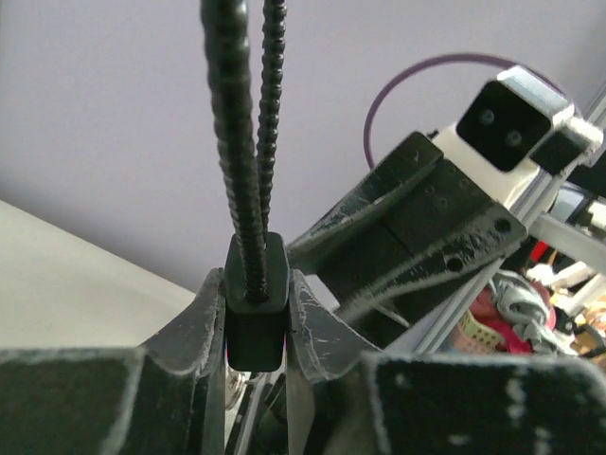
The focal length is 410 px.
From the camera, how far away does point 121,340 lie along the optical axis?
2.035 ft

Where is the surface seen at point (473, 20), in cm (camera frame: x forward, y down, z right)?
(64.4, -31.7, 26.0)

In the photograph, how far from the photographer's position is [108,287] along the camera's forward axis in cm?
71.1

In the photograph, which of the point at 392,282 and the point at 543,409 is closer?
the point at 543,409

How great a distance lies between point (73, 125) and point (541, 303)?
3.186 feet

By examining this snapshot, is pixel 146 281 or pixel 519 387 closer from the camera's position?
pixel 519 387

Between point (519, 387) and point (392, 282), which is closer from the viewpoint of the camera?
point (519, 387)

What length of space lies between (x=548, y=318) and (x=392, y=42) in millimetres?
606

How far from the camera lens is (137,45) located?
0.70 m

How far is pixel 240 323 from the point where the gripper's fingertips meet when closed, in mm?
41

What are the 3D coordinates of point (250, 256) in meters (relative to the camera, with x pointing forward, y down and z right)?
(0.095, 0.007, -0.013)

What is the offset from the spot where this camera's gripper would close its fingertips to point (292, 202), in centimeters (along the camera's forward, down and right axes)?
(62.6, -6.5, -0.7)

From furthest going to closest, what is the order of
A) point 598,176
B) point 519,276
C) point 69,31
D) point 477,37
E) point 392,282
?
point 519,276, point 598,176, point 69,31, point 477,37, point 392,282

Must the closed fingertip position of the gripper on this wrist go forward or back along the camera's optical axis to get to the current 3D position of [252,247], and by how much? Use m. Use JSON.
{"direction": "back", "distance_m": 0.056}

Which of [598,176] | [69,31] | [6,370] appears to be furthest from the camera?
[598,176]

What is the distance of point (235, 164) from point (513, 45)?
0.72 meters

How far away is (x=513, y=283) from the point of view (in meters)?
0.85

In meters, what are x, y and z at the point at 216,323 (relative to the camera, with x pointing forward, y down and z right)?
(0.094, 0.022, -0.020)

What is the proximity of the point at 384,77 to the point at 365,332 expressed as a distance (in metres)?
0.56

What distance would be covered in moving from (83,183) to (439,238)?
78.7 cm

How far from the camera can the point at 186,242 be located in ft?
2.73

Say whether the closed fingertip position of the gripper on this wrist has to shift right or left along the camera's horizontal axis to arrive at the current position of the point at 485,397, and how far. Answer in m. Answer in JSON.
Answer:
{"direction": "right", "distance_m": 0.031}

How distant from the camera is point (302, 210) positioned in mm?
778

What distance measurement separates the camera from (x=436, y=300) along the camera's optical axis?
0.22 meters

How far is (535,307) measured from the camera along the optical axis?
805 millimetres

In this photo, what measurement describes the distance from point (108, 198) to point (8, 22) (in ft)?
1.20

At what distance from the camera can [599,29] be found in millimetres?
640
